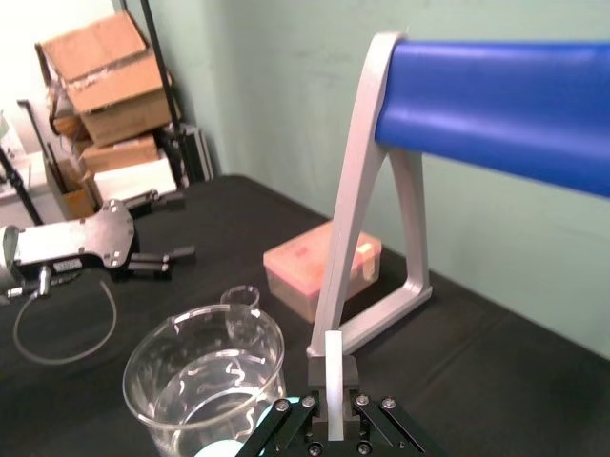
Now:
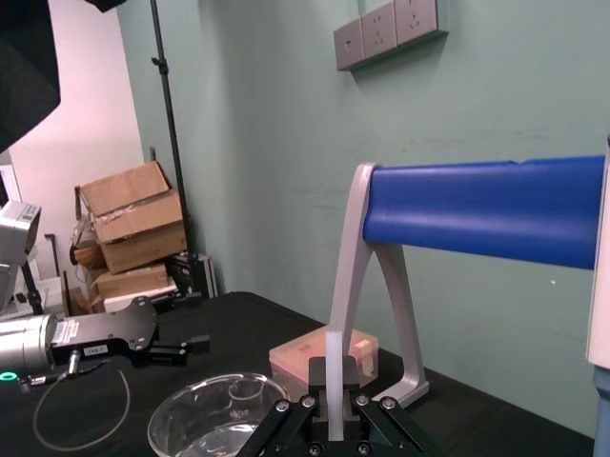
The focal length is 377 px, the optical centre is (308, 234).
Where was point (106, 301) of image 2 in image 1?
[96, 177]
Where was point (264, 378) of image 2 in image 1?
[257, 312]
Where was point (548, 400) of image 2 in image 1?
[543, 291]
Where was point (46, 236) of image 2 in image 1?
[19, 103]
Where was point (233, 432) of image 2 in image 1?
[220, 358]
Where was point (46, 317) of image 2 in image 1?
[3, 228]
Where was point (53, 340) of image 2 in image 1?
[16, 256]
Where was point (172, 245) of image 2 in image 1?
[158, 115]
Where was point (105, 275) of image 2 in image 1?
[91, 149]
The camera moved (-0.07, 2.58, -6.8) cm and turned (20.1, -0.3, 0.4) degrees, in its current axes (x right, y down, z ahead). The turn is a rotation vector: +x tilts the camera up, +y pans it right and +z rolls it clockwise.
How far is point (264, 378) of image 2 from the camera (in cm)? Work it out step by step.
In image 1: (257, 312)
Lens distortion: small
Corrected for the turn = (257, 312) rotated by (-20.1, 0.3, -0.4) degrees = (253, 468)
Disparity in y = 468 − 378 = 90 px
Pixels from centre = 468 − 234 = 234 px
Depth = (focal length × move down − pixels from centre × move ahead) ÷ disparity = (377 × 2.58 − 234 × (-6.8)) ÷ 90 = (972.66 − (-1591.2)) ÷ 90 = 2563.86 ÷ 90 = 28.5 cm
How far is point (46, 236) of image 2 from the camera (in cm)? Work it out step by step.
In image 1: (19, 103)
Lens distortion: small
Corrected for the turn = (19, 103) rotated by (-20.1, 0.3, -0.4) degrees = (37, 242)
Disparity in x = 37 − 46 = -9 px, too small to triangulate
Depth by eye ≈ 220.8 cm
